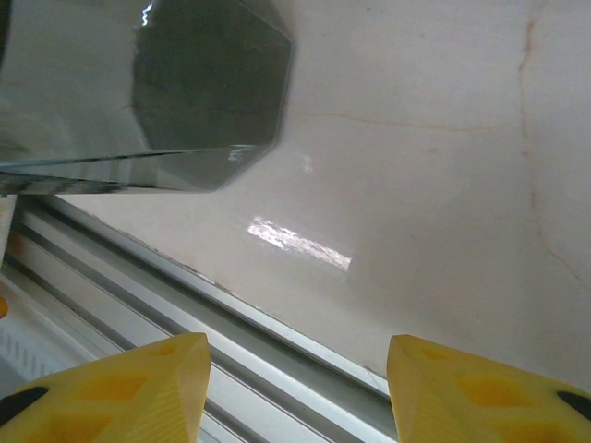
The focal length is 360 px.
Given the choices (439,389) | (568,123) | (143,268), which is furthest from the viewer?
(143,268)

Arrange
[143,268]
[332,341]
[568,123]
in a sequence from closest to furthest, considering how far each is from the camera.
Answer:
[568,123], [332,341], [143,268]

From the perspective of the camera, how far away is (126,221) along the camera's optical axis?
193mm

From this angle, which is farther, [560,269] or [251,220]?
[251,220]

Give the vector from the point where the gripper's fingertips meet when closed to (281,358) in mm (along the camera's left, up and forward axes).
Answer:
(7, -26, 64)

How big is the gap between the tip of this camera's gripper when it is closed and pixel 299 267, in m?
0.05

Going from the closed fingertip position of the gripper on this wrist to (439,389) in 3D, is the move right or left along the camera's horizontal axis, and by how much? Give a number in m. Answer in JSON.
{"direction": "right", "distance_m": 0.024}

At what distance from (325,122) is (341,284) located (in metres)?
0.06

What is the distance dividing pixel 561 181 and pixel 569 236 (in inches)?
0.63

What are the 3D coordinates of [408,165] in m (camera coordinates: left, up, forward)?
(-0.038, 0.019, 0.120)

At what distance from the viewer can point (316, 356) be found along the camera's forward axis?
149mm

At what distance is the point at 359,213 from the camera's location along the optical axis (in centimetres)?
13.1

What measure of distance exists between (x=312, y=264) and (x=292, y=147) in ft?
0.15

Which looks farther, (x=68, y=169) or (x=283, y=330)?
(x=283, y=330)

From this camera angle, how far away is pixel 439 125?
0.374ft

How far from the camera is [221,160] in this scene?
0.13 meters

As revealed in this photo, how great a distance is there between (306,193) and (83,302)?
17.2 cm

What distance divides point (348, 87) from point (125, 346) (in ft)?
0.62

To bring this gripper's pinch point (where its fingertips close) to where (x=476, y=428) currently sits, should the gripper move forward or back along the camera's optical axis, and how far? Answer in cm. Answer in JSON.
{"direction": "back", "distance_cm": 4.1}

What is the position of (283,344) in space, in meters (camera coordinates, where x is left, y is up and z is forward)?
(0.004, -0.053, 0.156)

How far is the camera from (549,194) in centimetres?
10.3

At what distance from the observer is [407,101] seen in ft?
0.39

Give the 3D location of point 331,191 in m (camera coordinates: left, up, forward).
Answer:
(-0.014, 0.011, 0.134)

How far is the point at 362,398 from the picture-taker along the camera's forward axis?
0.14 meters

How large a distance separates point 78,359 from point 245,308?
0.493ft

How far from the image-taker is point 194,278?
175mm

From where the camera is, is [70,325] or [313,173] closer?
[313,173]
